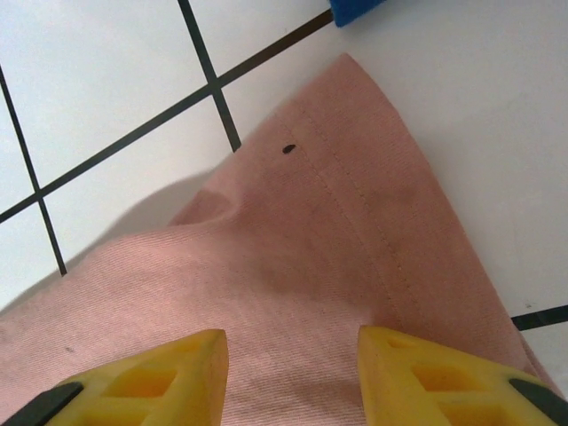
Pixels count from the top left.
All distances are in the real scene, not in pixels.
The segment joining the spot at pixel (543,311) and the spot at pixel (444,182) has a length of 4.1 centimeters.
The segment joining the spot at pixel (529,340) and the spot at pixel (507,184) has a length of 4.1 centimeters.
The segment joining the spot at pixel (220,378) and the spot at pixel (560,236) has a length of 9.2 centimeters.
